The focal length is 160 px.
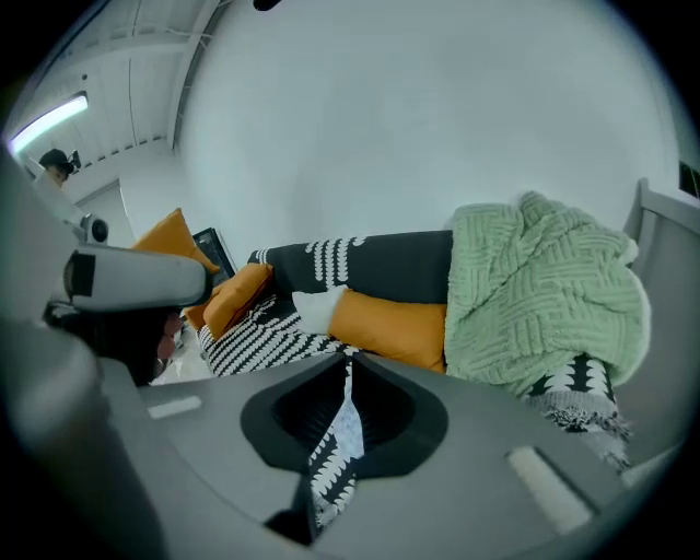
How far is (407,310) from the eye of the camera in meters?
0.44

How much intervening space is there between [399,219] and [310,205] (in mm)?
390

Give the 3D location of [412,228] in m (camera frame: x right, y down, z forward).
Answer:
(0.187, -0.146, 0.477)

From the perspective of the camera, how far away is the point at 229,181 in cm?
94.3

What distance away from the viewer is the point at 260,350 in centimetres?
57.4

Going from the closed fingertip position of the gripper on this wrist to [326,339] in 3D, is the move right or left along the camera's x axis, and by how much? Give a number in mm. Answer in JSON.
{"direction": "left", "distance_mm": 80}

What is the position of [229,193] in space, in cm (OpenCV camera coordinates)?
(-93.1, -62.9, 101.0)

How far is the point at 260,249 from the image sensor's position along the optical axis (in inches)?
42.41

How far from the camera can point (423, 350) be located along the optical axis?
0.36m

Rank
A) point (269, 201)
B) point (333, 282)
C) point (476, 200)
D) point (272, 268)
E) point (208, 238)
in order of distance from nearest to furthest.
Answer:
point (476, 200)
point (333, 282)
point (269, 201)
point (272, 268)
point (208, 238)

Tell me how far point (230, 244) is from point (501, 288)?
197.6cm

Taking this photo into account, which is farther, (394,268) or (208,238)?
(208,238)

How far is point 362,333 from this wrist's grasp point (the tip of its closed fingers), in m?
0.37

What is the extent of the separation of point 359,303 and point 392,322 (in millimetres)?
129

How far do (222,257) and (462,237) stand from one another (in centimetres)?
222.3

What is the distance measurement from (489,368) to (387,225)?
0.46 metres

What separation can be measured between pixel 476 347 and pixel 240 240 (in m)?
1.61

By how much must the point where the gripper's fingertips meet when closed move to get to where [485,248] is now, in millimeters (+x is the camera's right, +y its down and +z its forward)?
(291, -110, 187)

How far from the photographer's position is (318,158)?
0.53 metres

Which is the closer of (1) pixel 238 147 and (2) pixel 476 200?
(2) pixel 476 200

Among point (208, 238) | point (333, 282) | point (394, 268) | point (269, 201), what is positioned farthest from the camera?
point (208, 238)

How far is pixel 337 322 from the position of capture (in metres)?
0.53

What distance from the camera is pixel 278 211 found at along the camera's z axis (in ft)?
2.60

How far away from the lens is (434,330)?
0.38 meters

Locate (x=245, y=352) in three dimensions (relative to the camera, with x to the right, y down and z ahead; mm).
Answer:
(-436, 317, 576)

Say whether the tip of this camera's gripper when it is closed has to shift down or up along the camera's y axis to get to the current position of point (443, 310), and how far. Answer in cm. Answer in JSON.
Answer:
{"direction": "down", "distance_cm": 3.7}

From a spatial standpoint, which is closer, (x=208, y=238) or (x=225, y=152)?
(x=225, y=152)
